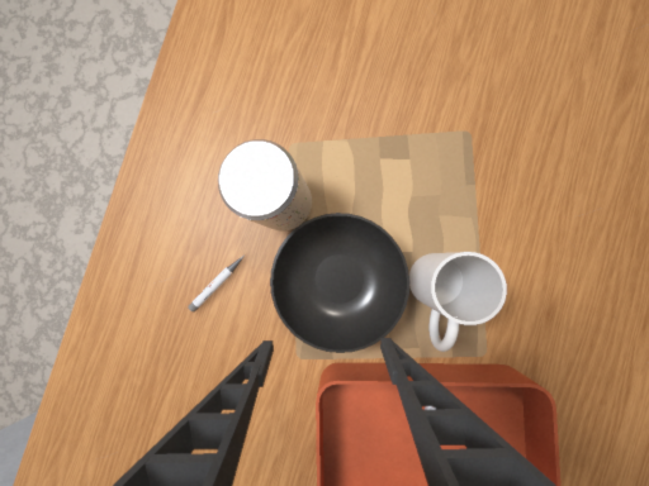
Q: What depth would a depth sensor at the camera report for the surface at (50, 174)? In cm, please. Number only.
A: 123.1
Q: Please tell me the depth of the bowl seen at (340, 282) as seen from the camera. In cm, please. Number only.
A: 33.6
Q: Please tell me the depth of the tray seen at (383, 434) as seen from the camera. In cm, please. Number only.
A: 32.6
